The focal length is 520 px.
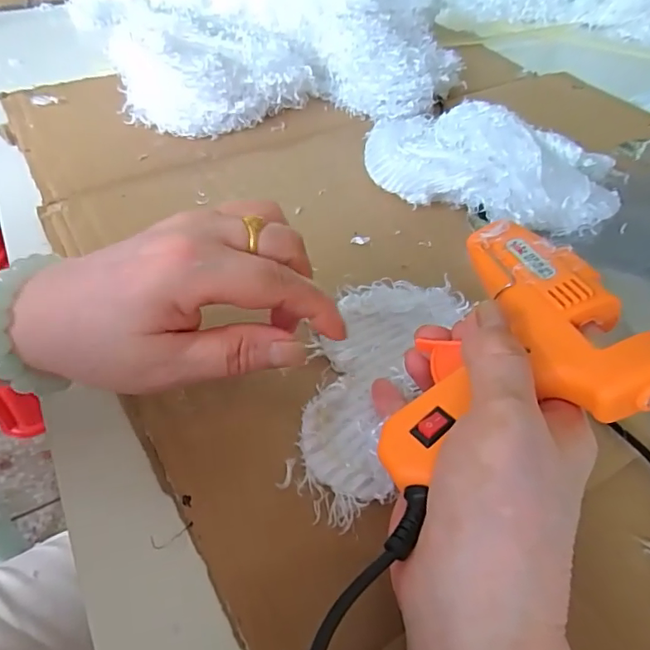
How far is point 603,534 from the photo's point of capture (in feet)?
0.752

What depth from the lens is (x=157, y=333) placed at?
0.196m

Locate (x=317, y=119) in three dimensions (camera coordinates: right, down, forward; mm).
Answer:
(-6, -188, 478)

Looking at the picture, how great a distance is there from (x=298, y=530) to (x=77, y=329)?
121 mm

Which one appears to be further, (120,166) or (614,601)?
(120,166)

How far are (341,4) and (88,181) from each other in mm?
285

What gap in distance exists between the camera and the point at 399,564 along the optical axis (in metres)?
0.176

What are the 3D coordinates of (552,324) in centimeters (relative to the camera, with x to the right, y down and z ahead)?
(9.0, 0.0, 20.6)

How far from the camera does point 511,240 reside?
242 millimetres

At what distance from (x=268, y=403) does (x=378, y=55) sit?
353mm

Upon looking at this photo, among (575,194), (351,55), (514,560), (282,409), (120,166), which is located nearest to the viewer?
(514,560)

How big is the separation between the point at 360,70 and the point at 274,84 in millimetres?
82

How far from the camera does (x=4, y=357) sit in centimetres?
20.2

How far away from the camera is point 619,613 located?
0.680 feet

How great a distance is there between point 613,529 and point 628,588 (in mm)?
24

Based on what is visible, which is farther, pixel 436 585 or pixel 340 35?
pixel 340 35

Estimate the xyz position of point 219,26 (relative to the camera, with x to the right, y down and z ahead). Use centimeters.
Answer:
(-9.4, -26.4, 46.1)

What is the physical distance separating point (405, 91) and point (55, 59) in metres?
0.383

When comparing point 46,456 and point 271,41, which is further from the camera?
point 46,456

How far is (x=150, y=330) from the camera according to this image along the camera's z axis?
0.194 meters

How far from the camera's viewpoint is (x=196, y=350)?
20.2 cm

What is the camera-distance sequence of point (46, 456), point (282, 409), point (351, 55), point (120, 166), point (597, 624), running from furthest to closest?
point (46, 456) → point (351, 55) → point (120, 166) → point (282, 409) → point (597, 624)

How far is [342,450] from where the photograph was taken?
0.802 feet
